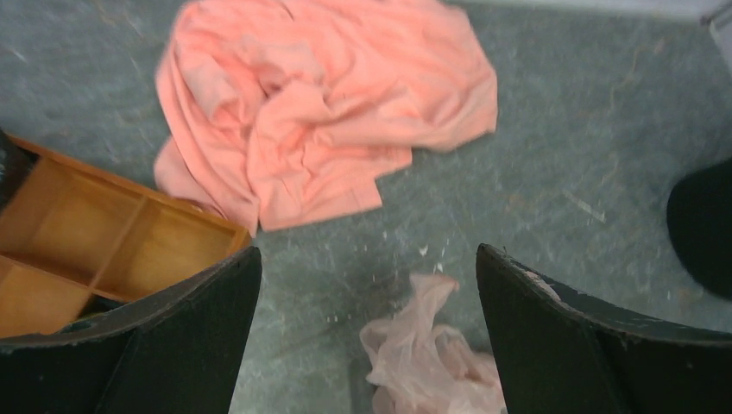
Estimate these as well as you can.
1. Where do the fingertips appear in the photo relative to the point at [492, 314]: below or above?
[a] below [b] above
b
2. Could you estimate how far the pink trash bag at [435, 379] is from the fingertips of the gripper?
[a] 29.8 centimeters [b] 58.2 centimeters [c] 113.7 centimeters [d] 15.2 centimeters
d
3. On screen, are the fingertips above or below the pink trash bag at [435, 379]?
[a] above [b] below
a
